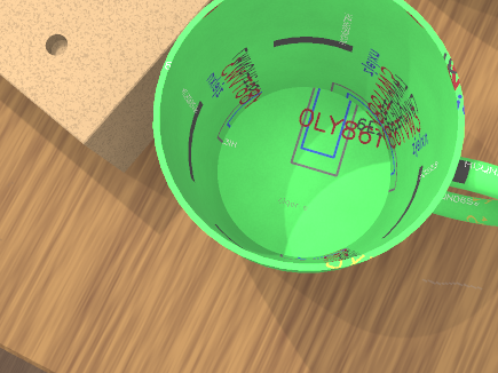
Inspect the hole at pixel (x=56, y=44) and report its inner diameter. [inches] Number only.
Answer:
0.3
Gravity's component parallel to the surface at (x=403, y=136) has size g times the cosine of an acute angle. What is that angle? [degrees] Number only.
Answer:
7
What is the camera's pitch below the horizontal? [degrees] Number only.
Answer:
80
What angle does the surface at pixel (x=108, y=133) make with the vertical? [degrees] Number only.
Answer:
0
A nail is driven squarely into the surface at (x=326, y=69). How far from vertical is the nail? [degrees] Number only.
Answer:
82
